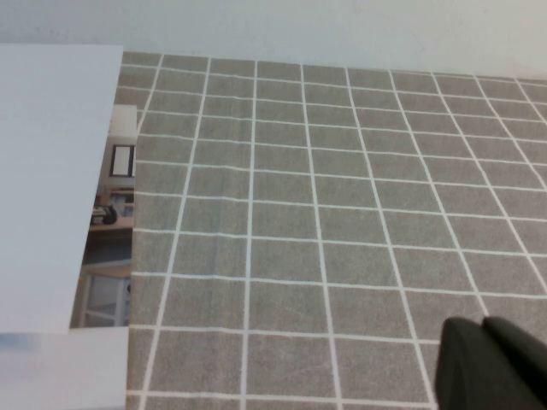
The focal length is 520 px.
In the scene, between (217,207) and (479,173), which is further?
(479,173)

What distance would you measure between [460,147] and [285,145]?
0.160 meters

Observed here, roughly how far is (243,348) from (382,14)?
0.390 metres

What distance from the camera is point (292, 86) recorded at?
20.47 inches

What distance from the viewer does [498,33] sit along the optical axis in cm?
54.8

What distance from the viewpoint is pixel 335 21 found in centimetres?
52.9

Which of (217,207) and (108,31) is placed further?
(108,31)

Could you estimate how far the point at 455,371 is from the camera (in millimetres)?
102

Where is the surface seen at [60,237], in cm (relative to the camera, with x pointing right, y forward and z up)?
(-11.5, 28.3, -1.1)

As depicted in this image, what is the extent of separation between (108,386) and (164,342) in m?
0.037

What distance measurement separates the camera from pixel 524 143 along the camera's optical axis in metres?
0.484

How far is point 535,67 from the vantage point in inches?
22.73

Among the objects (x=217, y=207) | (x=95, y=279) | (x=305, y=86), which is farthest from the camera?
(x=305, y=86)

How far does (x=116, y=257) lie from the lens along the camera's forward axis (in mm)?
314

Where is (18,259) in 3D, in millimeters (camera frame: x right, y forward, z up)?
(-131, 269, -22)

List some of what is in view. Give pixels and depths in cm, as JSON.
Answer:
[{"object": "printed sheet", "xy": [111, 248], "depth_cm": 31.9}]

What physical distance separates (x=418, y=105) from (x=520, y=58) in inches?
5.82

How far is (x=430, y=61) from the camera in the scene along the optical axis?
1.853 feet
